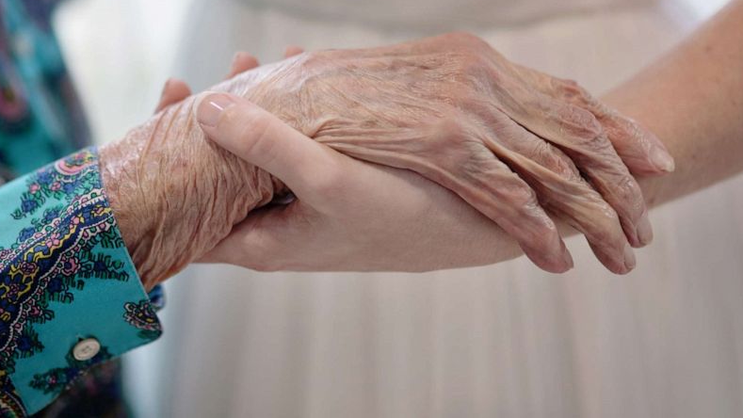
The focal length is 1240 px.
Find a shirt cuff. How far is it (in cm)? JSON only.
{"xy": [52, 279], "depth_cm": 50.7}
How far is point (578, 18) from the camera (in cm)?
63.4
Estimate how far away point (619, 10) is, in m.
0.64
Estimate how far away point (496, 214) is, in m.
0.51
